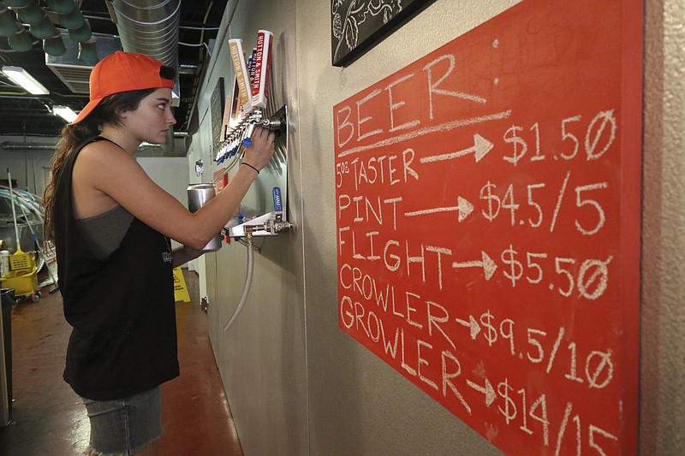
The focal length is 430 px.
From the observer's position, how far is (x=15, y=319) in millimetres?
5902

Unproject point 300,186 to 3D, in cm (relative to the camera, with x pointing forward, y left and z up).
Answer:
(149, 14, 14)

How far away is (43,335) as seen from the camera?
5.19 metres

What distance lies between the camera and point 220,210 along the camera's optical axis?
141 centimetres

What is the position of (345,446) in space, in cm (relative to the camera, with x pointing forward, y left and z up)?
(116, -1, -58)

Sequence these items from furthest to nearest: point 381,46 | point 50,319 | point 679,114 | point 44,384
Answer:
point 50,319 > point 44,384 > point 381,46 > point 679,114

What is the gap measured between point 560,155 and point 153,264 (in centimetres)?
126

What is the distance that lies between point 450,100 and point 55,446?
341 cm

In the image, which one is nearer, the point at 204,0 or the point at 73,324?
the point at 73,324

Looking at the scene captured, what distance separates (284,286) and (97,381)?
687 mm

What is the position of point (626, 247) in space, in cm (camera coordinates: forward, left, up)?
(42, -28, -2)

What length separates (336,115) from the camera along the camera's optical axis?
1107 millimetres

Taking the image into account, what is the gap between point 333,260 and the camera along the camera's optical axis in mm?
1210

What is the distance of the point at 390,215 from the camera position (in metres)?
0.88

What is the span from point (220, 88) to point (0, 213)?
8.05 metres

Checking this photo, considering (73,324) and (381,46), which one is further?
(73,324)

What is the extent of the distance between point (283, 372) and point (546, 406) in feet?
4.44

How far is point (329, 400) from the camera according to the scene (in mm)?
1278

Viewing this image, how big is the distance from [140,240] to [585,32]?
1295 mm

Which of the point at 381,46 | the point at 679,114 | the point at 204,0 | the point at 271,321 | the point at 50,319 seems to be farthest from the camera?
the point at 50,319

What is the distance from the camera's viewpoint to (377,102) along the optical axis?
906 mm

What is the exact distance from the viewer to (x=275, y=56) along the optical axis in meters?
1.74
